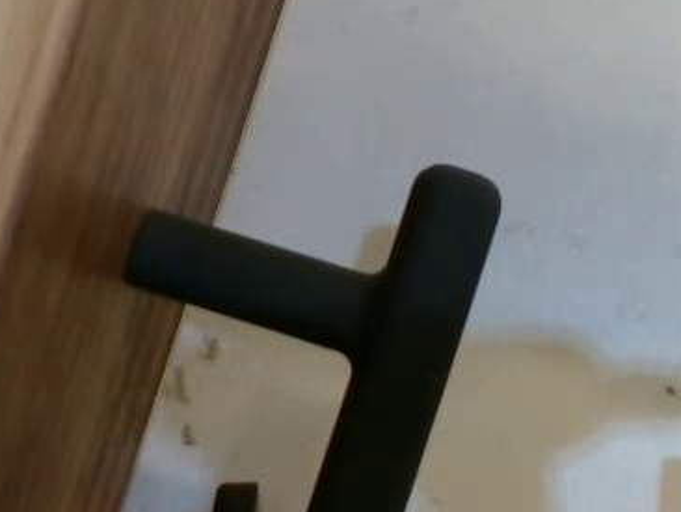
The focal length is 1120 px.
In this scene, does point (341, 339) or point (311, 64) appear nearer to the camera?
point (341, 339)

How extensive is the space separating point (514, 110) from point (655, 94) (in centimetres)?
3.0

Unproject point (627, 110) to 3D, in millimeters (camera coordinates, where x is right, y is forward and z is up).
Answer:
(63, 252, 32)

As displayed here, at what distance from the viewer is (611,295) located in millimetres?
246

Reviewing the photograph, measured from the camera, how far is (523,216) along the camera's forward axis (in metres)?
0.250

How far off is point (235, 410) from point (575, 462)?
0.075m

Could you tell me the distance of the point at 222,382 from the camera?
0.251m

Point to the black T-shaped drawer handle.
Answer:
[397, 358]

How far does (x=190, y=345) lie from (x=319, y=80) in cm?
6.7

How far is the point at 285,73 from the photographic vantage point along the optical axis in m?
0.259

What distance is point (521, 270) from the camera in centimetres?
24.9

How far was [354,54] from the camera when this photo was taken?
0.848ft

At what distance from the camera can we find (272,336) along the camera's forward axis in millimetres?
251

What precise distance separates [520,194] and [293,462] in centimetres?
7.8

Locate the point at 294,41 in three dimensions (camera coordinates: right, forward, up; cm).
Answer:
(-1.0, 26.0, 4.9)

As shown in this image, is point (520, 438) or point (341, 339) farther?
point (520, 438)

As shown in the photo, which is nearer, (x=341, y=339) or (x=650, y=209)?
(x=341, y=339)

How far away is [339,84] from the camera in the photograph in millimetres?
258
